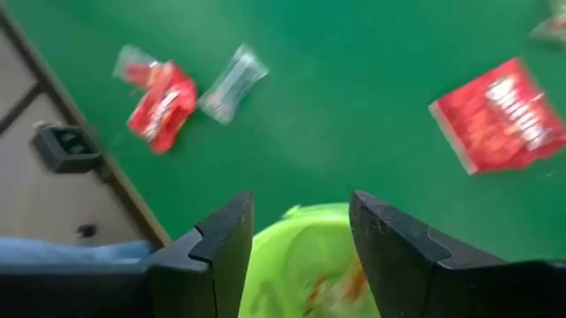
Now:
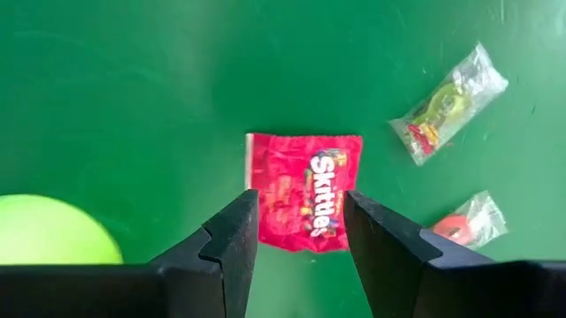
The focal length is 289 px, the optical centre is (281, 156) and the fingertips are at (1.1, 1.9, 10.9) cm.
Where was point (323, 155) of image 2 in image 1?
[493, 86]
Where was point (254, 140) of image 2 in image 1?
[439, 106]
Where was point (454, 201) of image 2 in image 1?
out of view
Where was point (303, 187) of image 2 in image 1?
[494, 115]
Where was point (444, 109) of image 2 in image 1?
out of view
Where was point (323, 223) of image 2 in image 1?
[533, 134]
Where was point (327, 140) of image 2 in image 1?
[490, 75]
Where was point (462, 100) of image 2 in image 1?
out of view
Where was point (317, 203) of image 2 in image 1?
[513, 121]
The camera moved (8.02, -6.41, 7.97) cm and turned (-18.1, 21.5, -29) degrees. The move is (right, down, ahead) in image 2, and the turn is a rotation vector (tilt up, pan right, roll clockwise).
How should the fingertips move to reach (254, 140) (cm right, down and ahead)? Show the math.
In image 1: (439, 106)
Lens distortion: small
Without the rotation = (439, 106) rotated by (18.1, -21.5, 29) degrees = (352, 75)
Shift in x = 352 - 254 = 98 px
Pixels from centre = 352 - 281 = 71 px
Depth = (focal length * move right - pixels from centre * move ahead) / shift = (289 * 8.02 - 71 * 7.97) / 98 = (2317.78 - 565.87) / 98 = 1751.91 / 98 = 17.9 cm
Right of the camera = (x - centre x) * depth / focal length = (254 - 281) * 17.9 / 289 = -1.7 cm
Down from the camera = (y - centre y) * depth / focal length = (140 - 156) * 17.9 / 289 = -1.0 cm
Offset = (right, down, depth) - fingertips = (-1.7, -1.0, 17.9) - (1.1, 1.9, 10.9) = (-2.8, -2.9, 7.0) cm
Would closing now pinch that exact spot? no
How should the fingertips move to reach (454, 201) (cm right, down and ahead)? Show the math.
In image 1: out of view, so can't triangulate
Estimated depth ~ 20.7 cm
Right of the camera = (x - centre x) * depth / focal length = (454 - 281) * 20.7 / 289 = 12.4 cm
Down from the camera = (y - centre y) * depth / focal length = (201 - 156) * 20.7 / 289 = 3.2 cm
Offset = (right, down, depth) - fingertips = (12.4, 3.2, 20.7) - (1.1, 1.9, 10.9) = (11.3, 1.3, 9.8) cm
Would closing now pinch that exact spot? no
